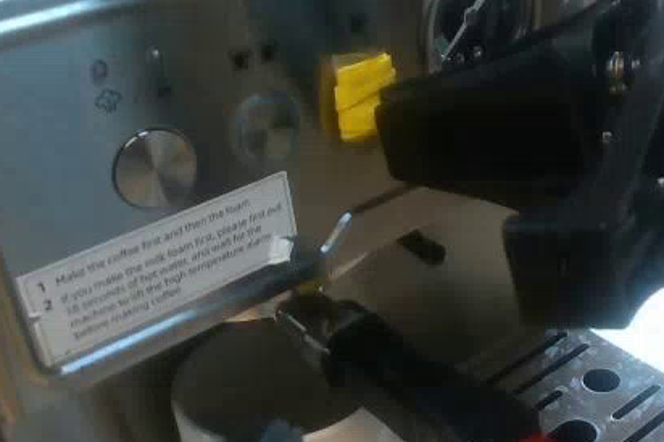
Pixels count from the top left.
Tell me the actual length of the white instruction label @ (x=147, y=268).
1) 0.31 meters
2) 0.15 meters
3) 0.67 meters
4) 0.07 meters
4)
Depth of the yellow button @ (x=353, y=95) from the viewer?
1) 0.26 meters
2) 0.47 meters
1)
